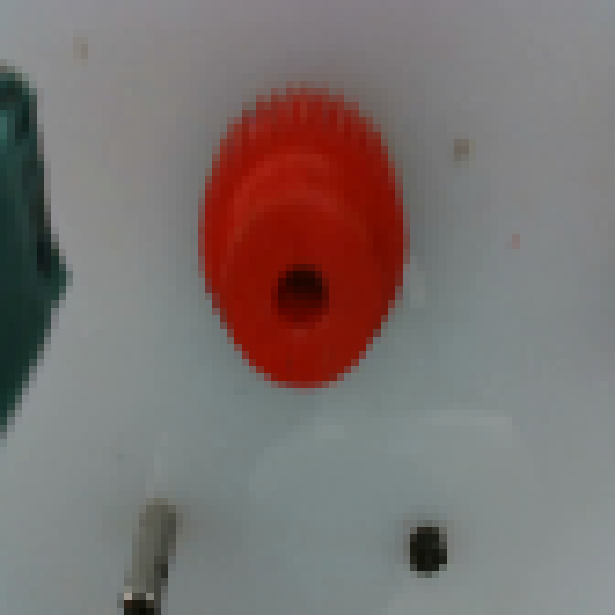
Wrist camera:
Which of the surface at (596, 40) and the surface at (237, 435) is at the greater distance from the camera? Reply in plain English.
=> The surface at (237, 435) is the more distant one.
Which of the surface at (545, 281) and the surface at (442, 479) is at the greater distance from the camera? Reply in plain English.
=> The surface at (442, 479) is the more distant one.
distance from camera to the surface at (62, 457)? Reply in plain English.
=> Its depth is about 25.4 cm.
How far does the surface at (523, 428) lie from the point of view of this shot? Reply in plain English.
=> Roughly 24.6 cm.
How far into the scene is the surface at (450, 281), counting from the camera? Reply in plain English.
=> That's 22.3 cm.
Checking: how far is the surface at (596, 40) from the surface at (237, 435)? Reply in plain English.
=> Close to 22.3 cm.
